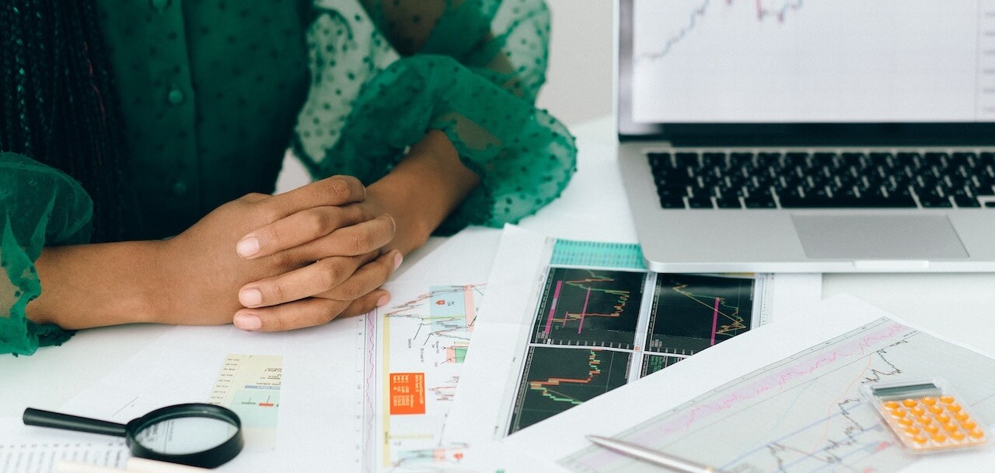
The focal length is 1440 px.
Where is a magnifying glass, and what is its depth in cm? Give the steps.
Position in the image: (163, 433)
Edges: (24, 419), (242, 441)
Apparent size = √((242 − 24)² + (441 − 419)²) = 219 px
True size ≈ 12.0 cm
Distance from the camera = focal length × true size ÷ apparent size = 1440 × 12.0 ÷ 219 = 78.9 cm
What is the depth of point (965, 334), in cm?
88.9
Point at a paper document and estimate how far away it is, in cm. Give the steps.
Position in the image: (594, 327)
Edges: (469, 361), (818, 277)
Apparent size = √((818 − 469)² + (361 − 277)²) = 359 px
True size ≈ 22.4 cm
Distance from the camera = focal length × true size ÷ apparent size = 1440 × 22.4 ÷ 359 = 89.8 cm
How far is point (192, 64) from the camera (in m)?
1.068
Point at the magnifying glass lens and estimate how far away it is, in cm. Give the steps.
Position in the image: (185, 434)
Edges: (134, 438), (238, 430)
Apparent size = √((238 − 134)² + (438 − 430)²) = 104 px
True size ≈ 5.6 cm
Distance from the camera = focal length × true size ÷ apparent size = 1440 × 5.6 ÷ 104 = 77.5 cm
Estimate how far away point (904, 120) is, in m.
1.109
